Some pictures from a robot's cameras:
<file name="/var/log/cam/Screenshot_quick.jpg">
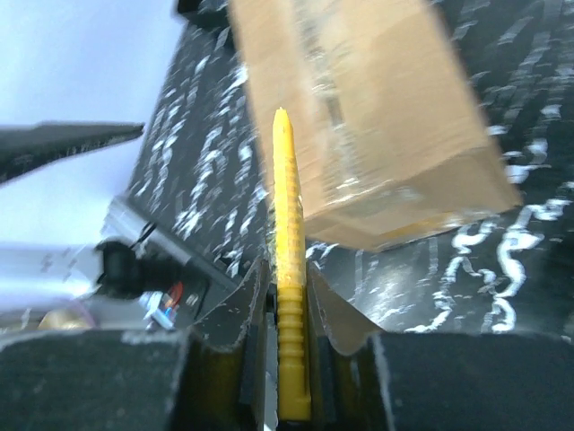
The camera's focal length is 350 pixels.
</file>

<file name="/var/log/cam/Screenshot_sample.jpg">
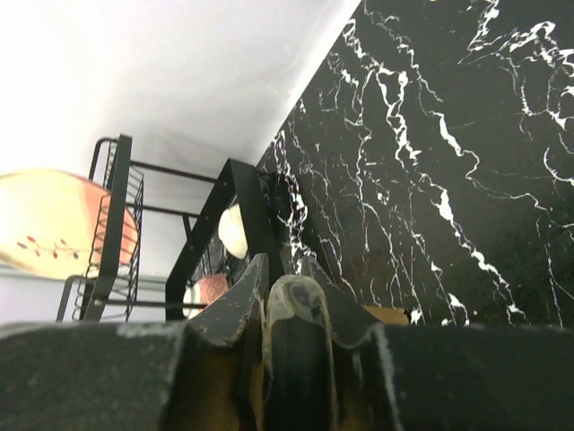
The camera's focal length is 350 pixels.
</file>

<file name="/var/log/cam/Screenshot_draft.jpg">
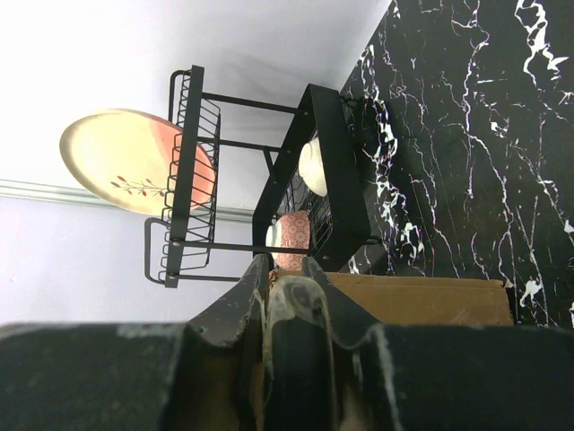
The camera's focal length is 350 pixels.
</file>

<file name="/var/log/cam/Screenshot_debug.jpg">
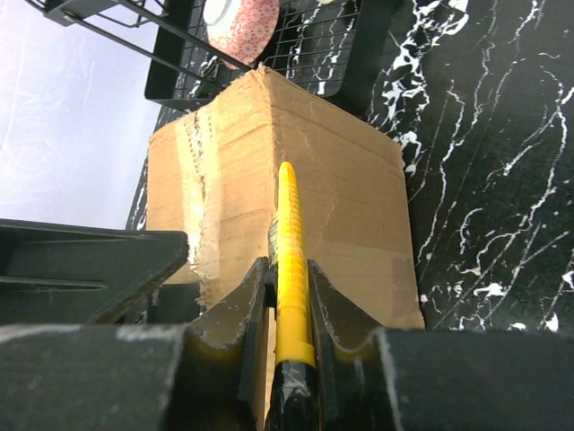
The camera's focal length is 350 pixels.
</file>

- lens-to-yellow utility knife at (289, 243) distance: 11.6 cm
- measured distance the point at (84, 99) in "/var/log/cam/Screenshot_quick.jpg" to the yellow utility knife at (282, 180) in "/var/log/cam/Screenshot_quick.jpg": 74.2 cm
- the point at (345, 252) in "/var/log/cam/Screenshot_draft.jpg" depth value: 44.4 cm
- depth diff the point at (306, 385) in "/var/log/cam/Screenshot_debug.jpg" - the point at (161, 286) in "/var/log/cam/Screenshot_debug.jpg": -16.4 cm
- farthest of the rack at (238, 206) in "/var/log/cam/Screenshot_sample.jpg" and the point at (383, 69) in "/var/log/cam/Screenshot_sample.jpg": the rack at (238, 206) in "/var/log/cam/Screenshot_sample.jpg"
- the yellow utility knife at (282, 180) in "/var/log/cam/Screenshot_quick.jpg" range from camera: 12.4 cm
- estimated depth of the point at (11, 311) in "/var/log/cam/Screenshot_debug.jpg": 13.6 cm
